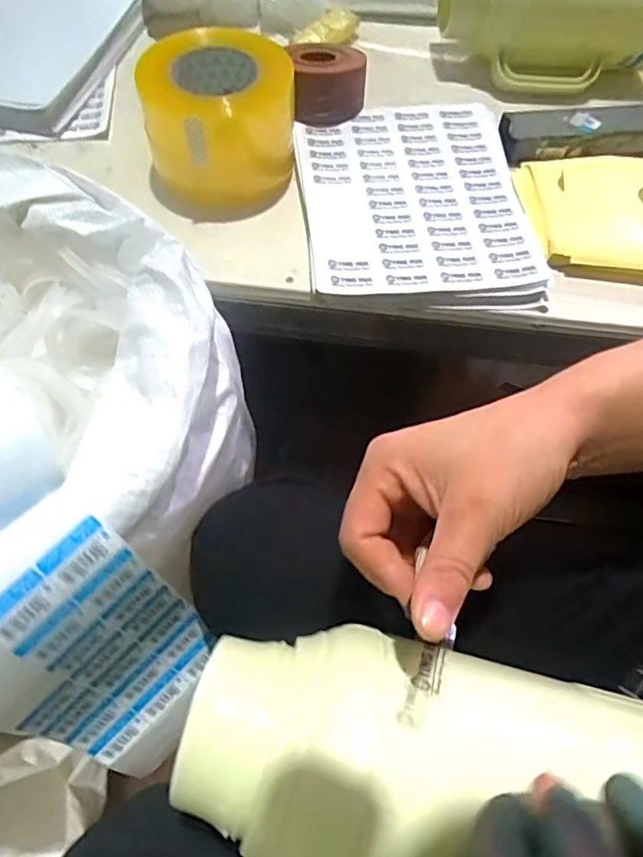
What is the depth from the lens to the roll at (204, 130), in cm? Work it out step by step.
Edge pixels: (214, 26), (214, 212)
Real size across the view ≈ 18.1 cm
Size in the image = 212 - 26 = 186 px
Focal length ≈ 580 px
Distance from the camera = focal length · real size / size in the image = 580 · 18.1 / 186 = 56.4 cm
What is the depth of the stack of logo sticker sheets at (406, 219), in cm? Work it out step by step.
Edge pixels: (308, 247), (542, 249)
Real size across the view ≈ 22.8 cm
Size in the image = √((542 - 308)² + (249 - 247)²) = 234 px
Distance from the camera = focal length · real size / size in the image = 580 · 22.8 / 234 = 56.5 cm
